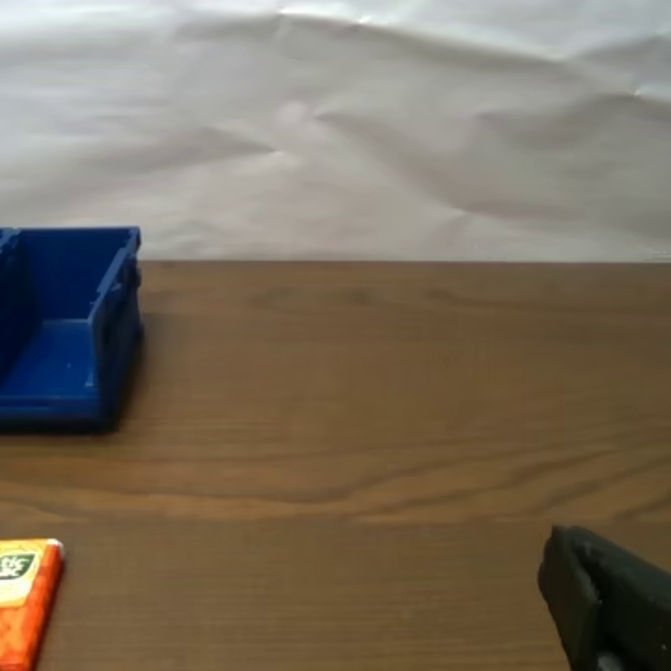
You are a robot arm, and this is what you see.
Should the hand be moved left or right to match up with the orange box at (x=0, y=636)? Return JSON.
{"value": "left"}
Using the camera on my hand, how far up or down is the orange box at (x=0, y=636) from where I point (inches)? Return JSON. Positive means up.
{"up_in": -5.8}
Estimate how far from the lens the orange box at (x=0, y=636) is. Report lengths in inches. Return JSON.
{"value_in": 9.6}
